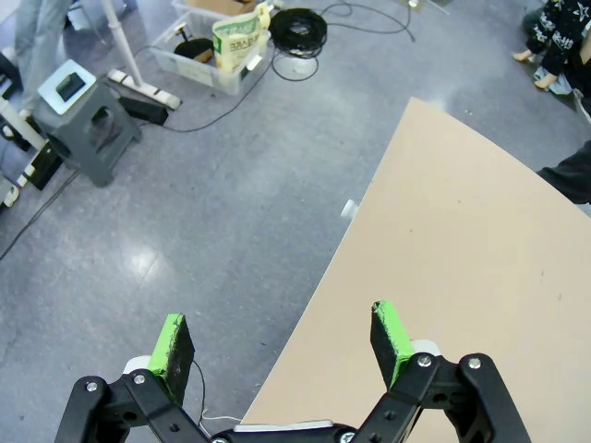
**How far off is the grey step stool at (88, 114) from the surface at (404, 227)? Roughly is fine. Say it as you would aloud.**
one hundred thirty-nine centimetres

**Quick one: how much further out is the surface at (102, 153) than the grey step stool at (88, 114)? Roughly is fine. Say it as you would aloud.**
twenty-four centimetres

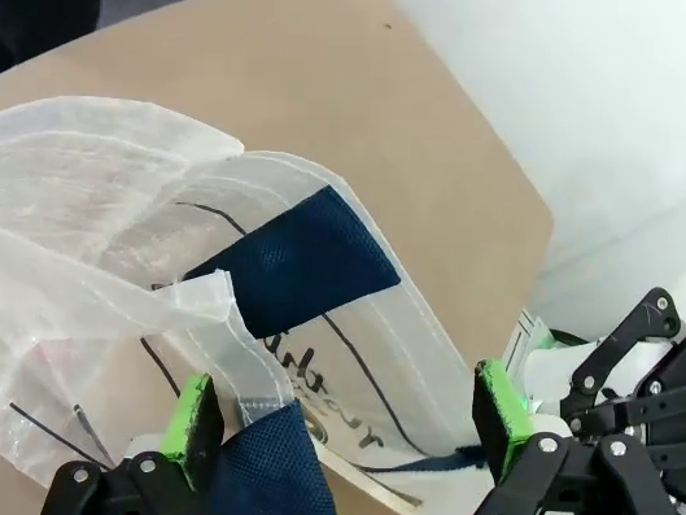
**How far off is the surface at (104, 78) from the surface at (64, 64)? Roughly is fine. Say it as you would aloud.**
five centimetres

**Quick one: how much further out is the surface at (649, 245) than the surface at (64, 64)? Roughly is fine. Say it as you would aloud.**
ninety-one centimetres

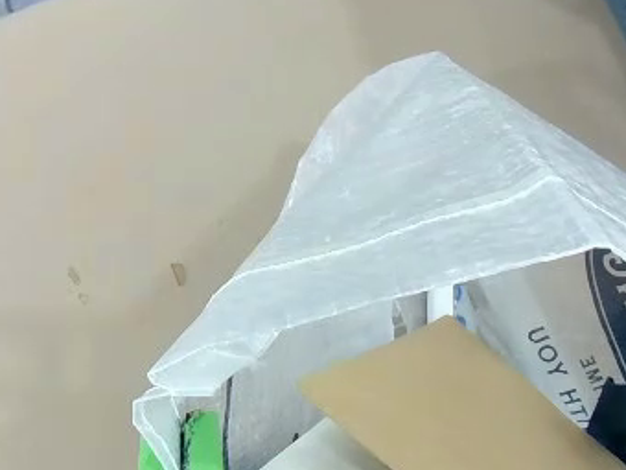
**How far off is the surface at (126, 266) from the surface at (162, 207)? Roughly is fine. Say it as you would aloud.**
four centimetres

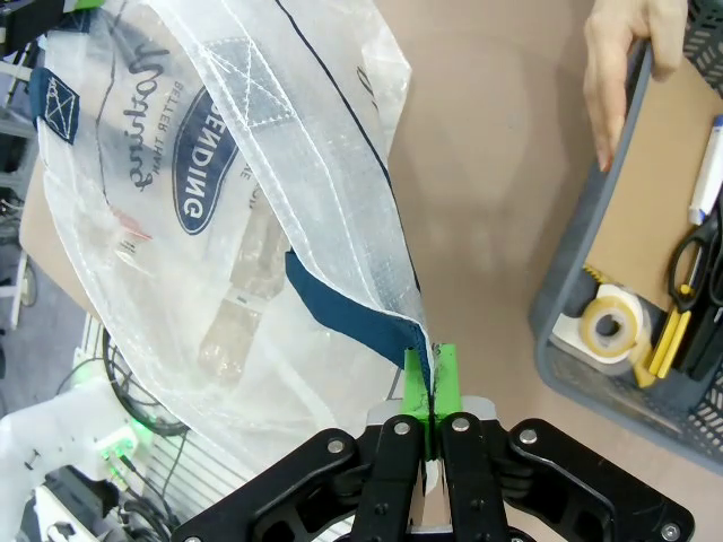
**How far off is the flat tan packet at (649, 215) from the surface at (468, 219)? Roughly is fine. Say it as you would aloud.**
seventeen centimetres

